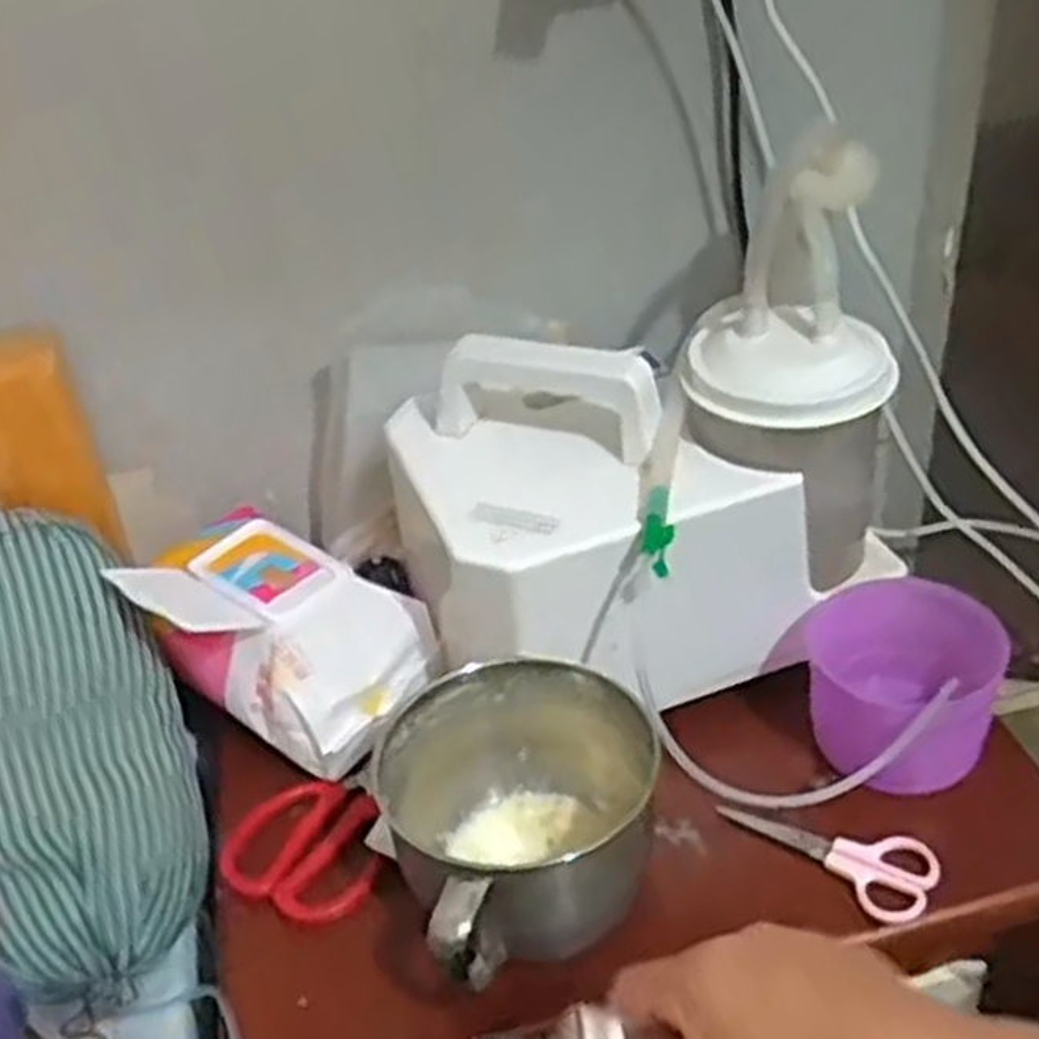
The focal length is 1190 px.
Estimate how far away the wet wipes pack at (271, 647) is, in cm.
70.9
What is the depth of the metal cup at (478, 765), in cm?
60.1
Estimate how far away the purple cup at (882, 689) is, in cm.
66.0
